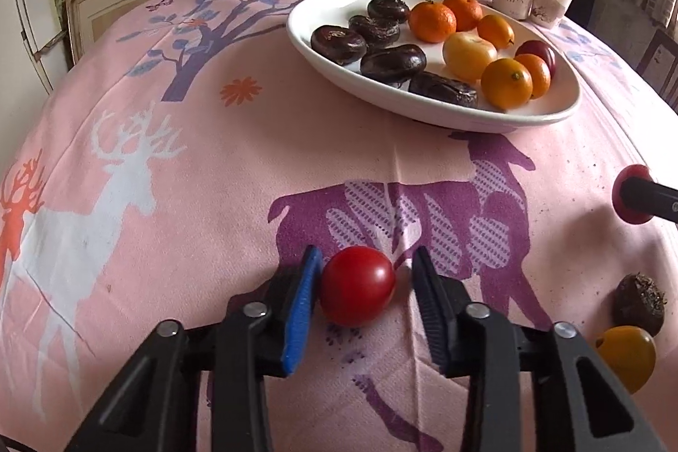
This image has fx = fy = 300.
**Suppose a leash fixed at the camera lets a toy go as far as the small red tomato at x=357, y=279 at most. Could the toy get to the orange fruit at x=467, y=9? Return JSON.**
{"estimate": "no"}

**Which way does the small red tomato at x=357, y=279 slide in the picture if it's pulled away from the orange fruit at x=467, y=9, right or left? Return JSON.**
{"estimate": "left"}

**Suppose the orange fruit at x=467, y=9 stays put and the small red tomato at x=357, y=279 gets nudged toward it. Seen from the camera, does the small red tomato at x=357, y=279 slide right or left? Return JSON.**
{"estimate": "right"}

